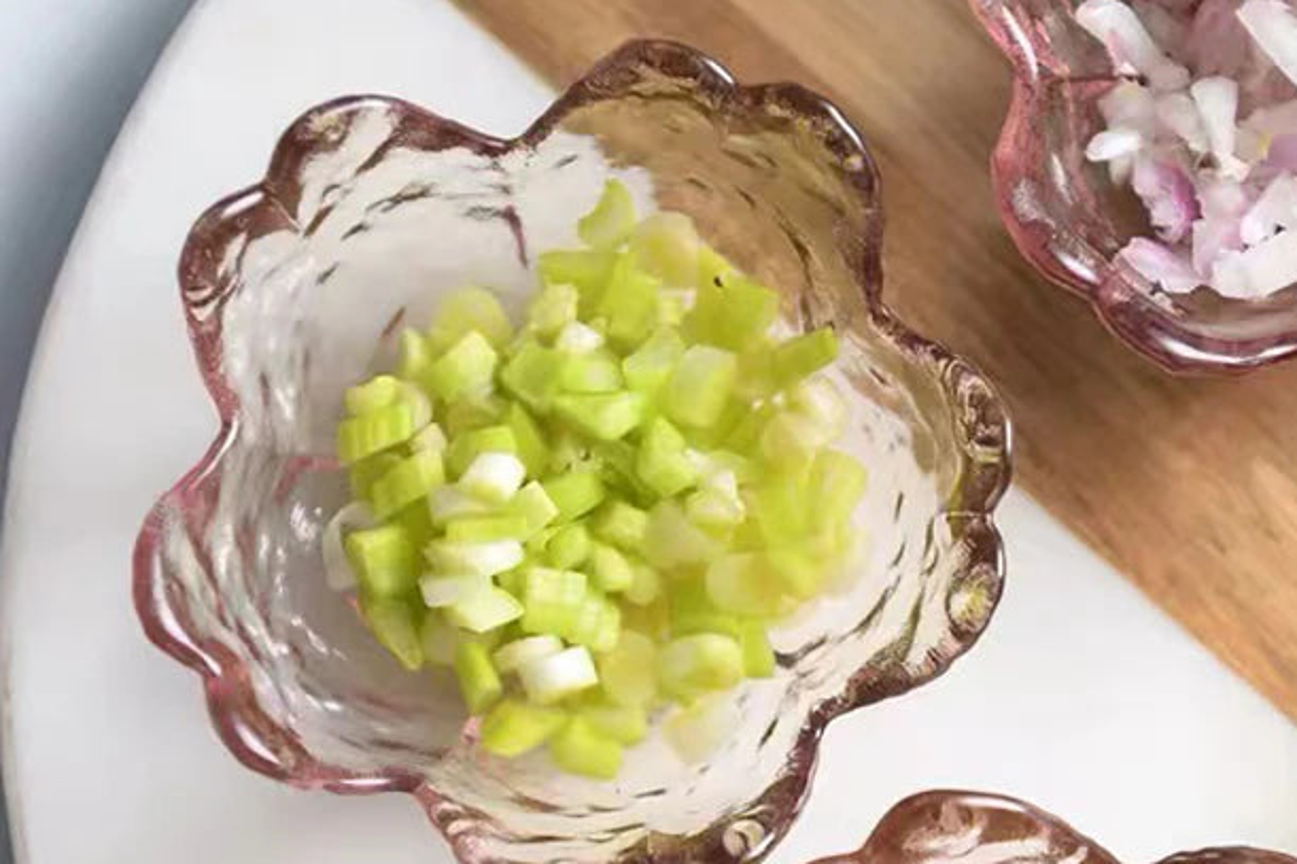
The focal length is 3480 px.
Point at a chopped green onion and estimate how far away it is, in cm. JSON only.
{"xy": [599, 491], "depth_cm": 36.3}
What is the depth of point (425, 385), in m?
0.364
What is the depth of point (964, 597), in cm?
35.5
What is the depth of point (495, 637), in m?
0.359
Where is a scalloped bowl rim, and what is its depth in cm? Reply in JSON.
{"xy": [820, 714], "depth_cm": 35.3}
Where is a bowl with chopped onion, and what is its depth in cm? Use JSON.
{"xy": [567, 476], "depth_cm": 36.1}
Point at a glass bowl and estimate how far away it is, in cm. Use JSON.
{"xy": [485, 221], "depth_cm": 37.9}
